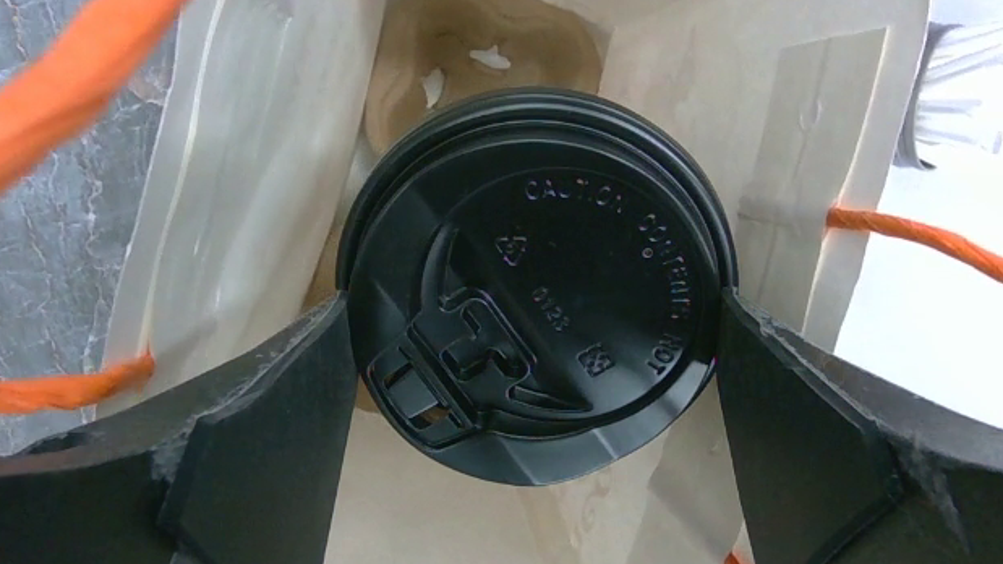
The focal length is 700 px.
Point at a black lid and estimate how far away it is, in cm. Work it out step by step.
Position in the image: (537, 253)
Edge pixels: (492, 95), (586, 472)
Span in pixels = √((586 − 492)² + (472 − 95)²) = 389 px
Actual span ≈ 8.3 cm
Distance from the camera = focal length × actual span / span in pixels = 700 × 8.3 / 389 = 14.9 cm
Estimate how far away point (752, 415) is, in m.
0.12
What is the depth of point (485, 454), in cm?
15.2
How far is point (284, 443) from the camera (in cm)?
10.1
